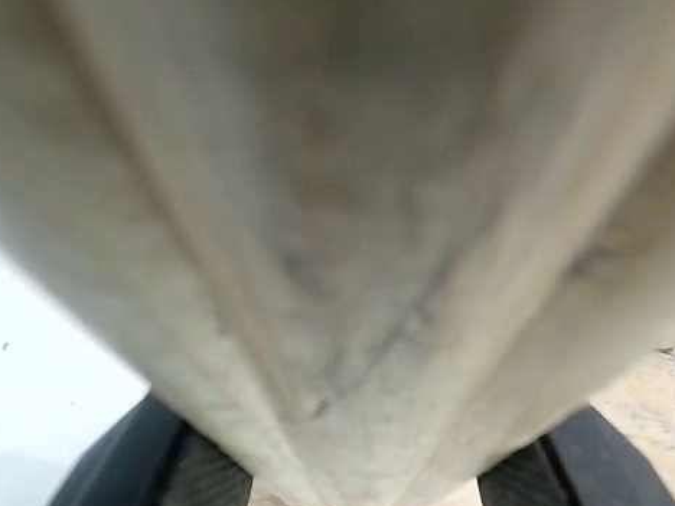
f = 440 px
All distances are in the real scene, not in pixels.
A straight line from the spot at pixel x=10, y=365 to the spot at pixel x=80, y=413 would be 2.7 cm long.
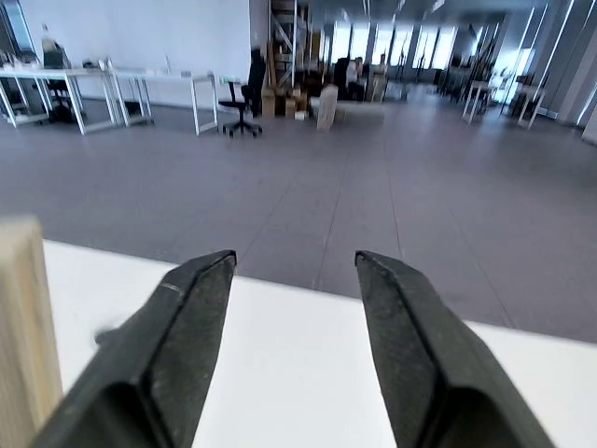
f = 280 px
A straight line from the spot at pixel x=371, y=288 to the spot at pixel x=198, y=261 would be 5.2 cm long.
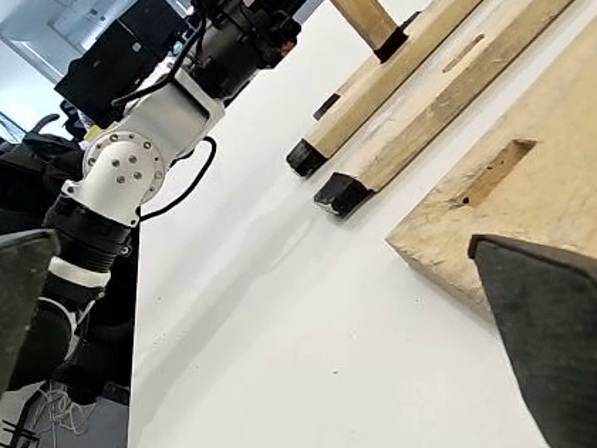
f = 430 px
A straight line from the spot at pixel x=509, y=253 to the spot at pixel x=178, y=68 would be 27.7 cm long.
